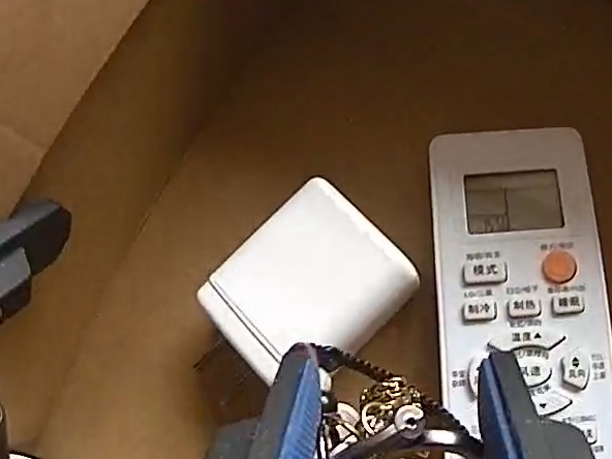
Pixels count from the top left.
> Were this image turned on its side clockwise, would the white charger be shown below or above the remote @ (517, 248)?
above
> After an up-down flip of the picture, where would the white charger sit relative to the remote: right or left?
left
